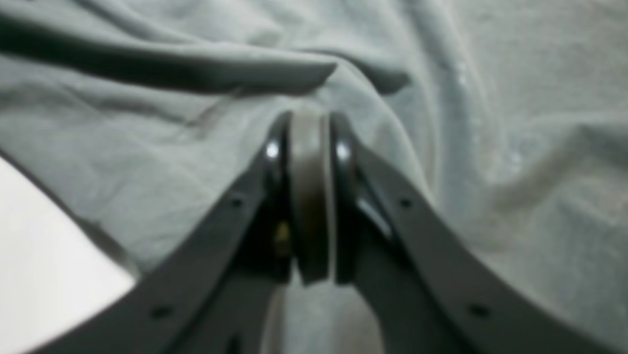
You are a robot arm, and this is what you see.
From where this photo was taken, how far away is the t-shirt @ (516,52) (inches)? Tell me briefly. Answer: The distance between the lens and the t-shirt @ (516,52) is 8.0in.
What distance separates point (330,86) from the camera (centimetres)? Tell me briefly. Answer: From the viewpoint of this photo, point (330,86) is 19.6cm away.
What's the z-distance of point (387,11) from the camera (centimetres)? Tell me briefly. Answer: The camera sees point (387,11) at a depth of 20.8cm.
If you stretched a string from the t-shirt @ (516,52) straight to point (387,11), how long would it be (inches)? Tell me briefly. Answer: The distance of the t-shirt @ (516,52) from point (387,11) is about 2.7in.
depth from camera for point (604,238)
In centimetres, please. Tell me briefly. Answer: The z-distance from the camera to point (604,238) is 17.7cm.
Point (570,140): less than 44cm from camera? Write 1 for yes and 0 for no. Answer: 1
